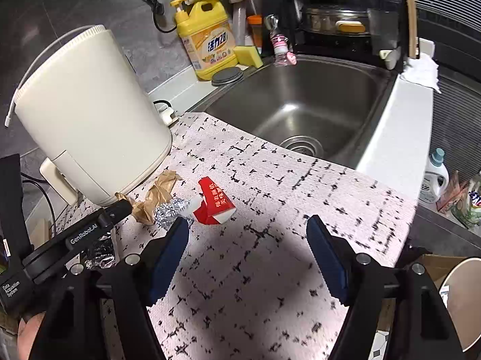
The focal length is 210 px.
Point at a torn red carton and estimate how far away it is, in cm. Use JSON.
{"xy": [215, 208], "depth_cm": 23.8}
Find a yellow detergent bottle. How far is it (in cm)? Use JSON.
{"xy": [205, 33], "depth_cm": 44.9}
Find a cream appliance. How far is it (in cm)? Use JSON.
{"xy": [83, 106], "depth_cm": 20.4}
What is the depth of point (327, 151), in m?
0.485
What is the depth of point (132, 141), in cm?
27.9
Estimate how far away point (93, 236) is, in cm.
12.1
